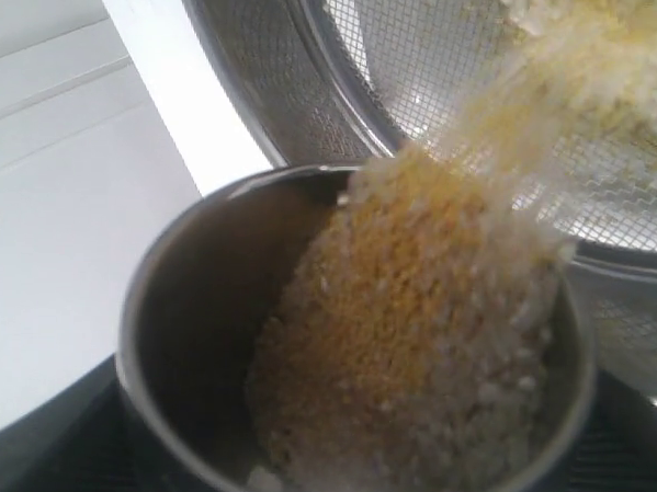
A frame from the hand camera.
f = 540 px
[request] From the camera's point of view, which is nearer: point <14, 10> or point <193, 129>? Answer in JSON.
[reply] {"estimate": "point <193, 129>"}
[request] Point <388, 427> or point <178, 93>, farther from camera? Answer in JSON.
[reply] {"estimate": "point <178, 93>"}
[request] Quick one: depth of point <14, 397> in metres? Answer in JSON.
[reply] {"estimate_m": 0.771}
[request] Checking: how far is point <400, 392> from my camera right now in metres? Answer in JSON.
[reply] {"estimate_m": 0.087}
